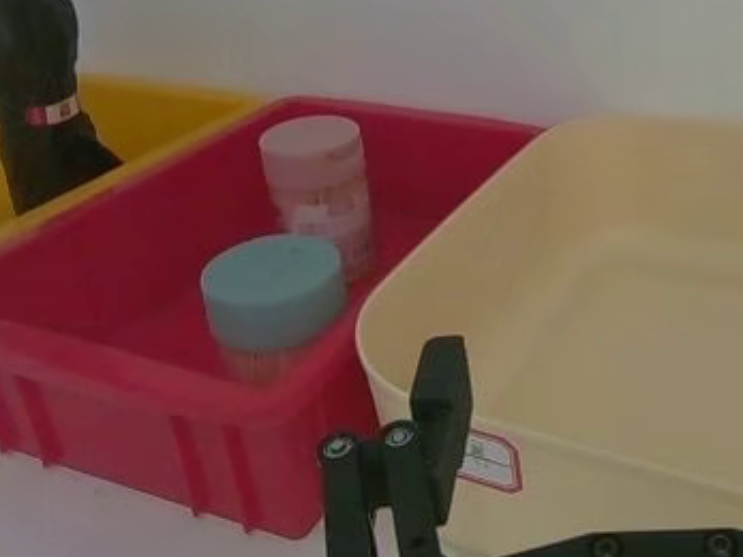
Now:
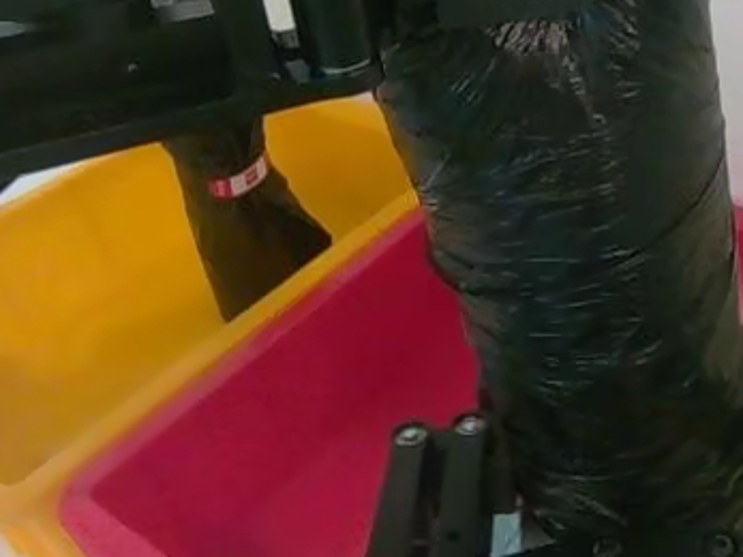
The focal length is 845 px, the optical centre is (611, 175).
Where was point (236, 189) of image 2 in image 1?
[51, 118]
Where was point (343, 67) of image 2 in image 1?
moved
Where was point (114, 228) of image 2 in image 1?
out of view
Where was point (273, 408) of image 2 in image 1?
[88, 269]
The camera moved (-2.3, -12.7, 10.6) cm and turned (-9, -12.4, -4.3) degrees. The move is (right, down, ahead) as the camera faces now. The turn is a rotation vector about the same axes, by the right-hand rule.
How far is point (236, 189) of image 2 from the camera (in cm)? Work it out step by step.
Same point in image 1: (51, 118)
Lens distortion: too large to triangulate
Estimated depth ~ 37.2 cm
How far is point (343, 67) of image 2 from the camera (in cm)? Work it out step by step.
Same point in image 1: it moved, so can't triangulate
Estimated depth ~ 7.9 cm
